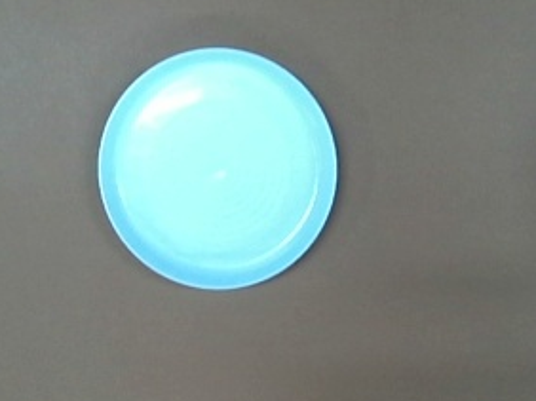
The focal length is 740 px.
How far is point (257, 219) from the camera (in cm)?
59.4
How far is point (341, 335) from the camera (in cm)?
61.5
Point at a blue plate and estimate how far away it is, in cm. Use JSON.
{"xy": [215, 149], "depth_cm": 58.7}
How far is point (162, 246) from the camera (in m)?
0.596
